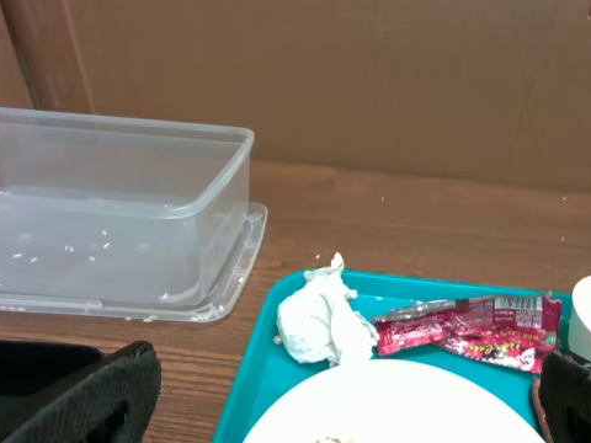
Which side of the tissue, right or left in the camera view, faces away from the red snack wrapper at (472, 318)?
Left.

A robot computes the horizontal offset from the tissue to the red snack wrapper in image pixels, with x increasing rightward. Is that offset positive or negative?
Positive.

